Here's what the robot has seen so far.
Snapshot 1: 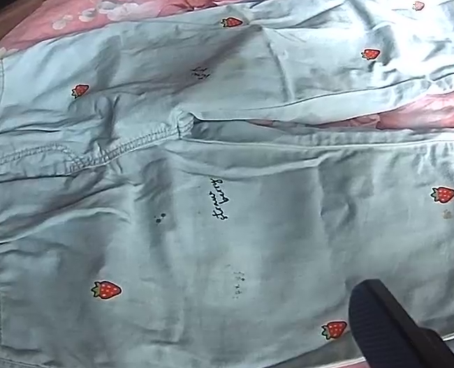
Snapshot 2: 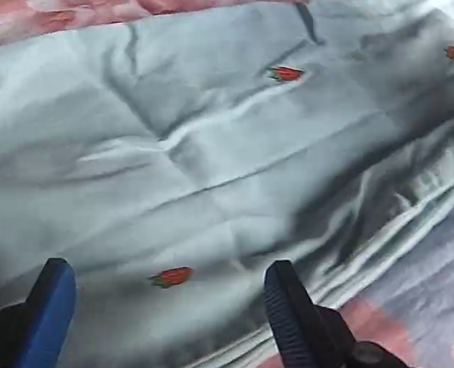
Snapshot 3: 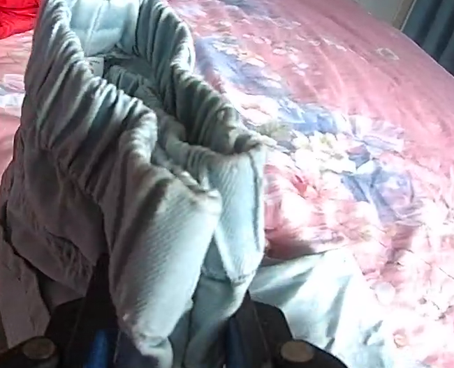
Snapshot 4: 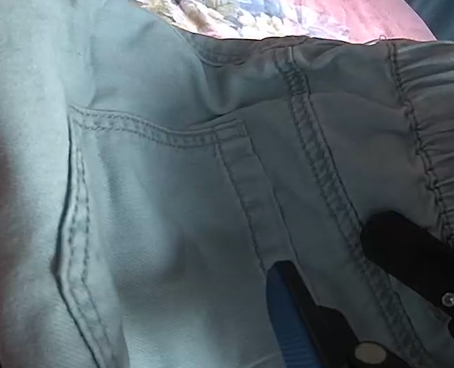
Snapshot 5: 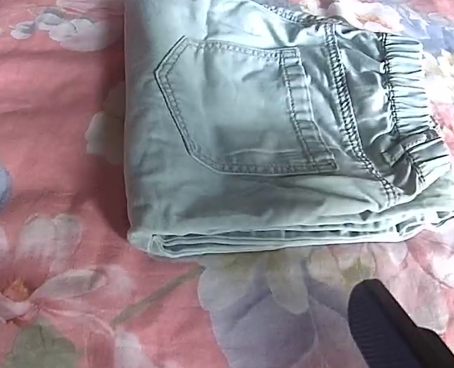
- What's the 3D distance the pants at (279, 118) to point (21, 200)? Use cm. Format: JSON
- {"answer_cm": 16.7}
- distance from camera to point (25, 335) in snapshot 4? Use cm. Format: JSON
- {"answer_cm": 7.6}
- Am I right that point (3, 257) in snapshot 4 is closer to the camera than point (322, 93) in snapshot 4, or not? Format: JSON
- {"answer": true}
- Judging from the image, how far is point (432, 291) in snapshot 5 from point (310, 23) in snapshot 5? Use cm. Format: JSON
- {"answer_cm": 21.2}
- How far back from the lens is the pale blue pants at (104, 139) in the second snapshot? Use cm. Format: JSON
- {"answer_cm": 19.7}
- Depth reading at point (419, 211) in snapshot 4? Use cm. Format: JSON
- {"answer_cm": 14.5}
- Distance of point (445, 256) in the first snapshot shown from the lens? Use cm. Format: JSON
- {"answer_cm": 28.8}
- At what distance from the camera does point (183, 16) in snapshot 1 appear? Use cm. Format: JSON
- {"answer_cm": 40.8}
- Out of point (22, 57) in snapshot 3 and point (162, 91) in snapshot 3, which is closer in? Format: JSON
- {"answer": "point (162, 91) in snapshot 3"}
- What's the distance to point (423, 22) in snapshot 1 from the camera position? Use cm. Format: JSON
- {"answer_cm": 42.8}
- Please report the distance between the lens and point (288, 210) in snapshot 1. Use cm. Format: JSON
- {"answer_cm": 30.9}
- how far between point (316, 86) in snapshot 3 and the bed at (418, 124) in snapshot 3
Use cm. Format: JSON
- {"answer_cm": 20.6}
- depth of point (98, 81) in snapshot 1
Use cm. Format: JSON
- {"answer_cm": 36.5}
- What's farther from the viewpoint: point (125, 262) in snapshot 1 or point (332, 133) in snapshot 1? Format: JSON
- {"answer": "point (332, 133) in snapshot 1"}
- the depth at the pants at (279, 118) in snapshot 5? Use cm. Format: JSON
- {"answer_cm": 27.3}
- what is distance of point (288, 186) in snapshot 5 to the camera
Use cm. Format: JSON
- {"answer_cm": 23.8}
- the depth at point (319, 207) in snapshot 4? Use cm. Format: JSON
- {"answer_cm": 15.4}
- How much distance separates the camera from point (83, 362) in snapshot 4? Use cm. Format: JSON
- {"answer_cm": 7.9}
